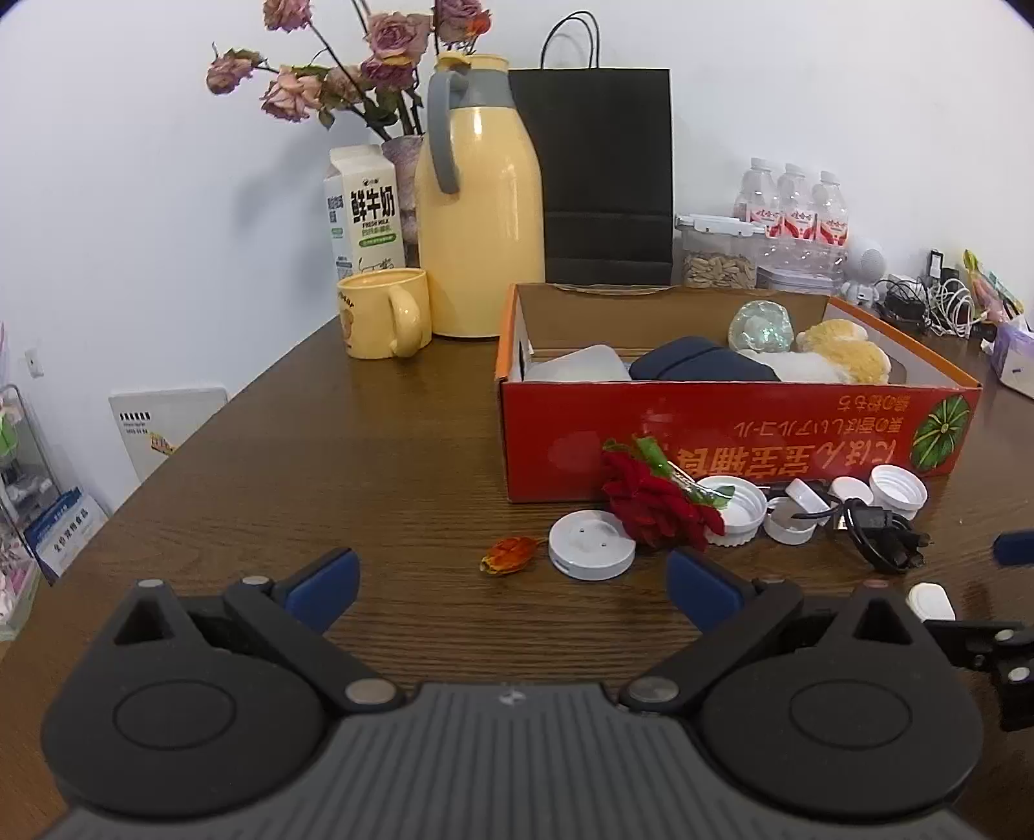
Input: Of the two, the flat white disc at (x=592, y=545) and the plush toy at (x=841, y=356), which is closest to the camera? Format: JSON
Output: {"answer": "flat white disc"}
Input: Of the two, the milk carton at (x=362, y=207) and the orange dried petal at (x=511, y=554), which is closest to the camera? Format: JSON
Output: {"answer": "orange dried petal"}
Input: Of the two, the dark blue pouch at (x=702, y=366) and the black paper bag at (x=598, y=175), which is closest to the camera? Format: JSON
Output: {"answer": "dark blue pouch"}
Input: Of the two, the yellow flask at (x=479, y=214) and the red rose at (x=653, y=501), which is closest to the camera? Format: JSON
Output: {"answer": "red rose"}
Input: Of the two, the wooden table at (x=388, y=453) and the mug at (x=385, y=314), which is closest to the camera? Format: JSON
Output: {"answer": "wooden table"}
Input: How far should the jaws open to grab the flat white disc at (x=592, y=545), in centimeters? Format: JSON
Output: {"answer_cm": 4.0}
